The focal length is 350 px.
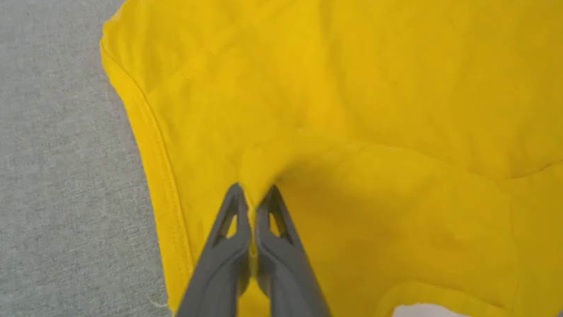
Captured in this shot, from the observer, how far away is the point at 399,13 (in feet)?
0.775

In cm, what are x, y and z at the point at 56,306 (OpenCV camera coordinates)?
(-8.8, 5.8, 13.0)

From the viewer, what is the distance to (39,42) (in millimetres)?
193

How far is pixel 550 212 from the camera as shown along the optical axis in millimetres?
173

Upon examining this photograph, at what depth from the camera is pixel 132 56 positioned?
186mm

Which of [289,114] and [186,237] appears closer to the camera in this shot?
[186,237]

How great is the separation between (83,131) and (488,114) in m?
0.219

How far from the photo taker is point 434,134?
189mm

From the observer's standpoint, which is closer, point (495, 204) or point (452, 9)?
point (495, 204)

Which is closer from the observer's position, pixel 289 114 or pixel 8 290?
pixel 8 290

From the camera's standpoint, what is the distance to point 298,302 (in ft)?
0.215

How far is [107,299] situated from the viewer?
133mm

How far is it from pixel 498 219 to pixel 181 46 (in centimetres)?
18.8

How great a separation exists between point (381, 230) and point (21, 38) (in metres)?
0.230

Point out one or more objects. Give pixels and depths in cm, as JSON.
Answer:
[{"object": "garment", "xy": [379, 74], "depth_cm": 20.5}]

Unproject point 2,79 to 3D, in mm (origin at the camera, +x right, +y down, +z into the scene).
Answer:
(-154, -43, 177)

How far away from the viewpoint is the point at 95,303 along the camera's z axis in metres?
0.132

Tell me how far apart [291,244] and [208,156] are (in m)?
0.094
